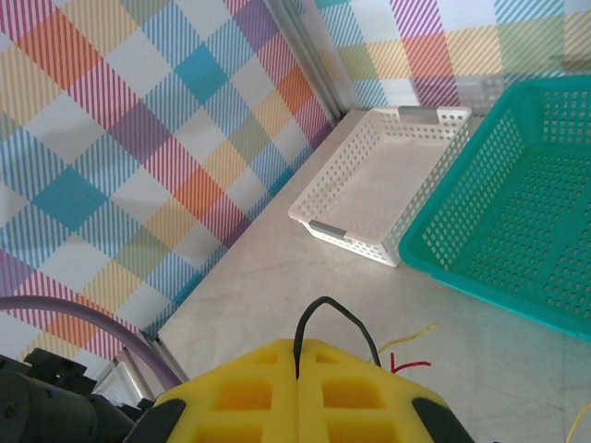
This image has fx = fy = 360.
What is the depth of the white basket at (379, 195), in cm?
65.9
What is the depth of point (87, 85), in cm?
61.5
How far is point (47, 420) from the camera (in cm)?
18.7
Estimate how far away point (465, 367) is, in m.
0.429
